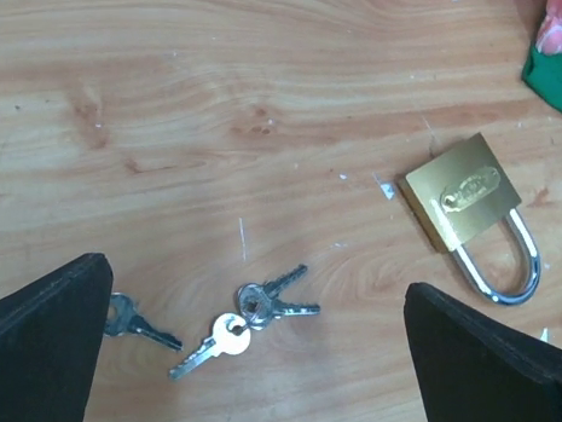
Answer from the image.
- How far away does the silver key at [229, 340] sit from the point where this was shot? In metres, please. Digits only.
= 0.25
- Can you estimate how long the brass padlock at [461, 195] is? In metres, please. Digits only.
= 0.10
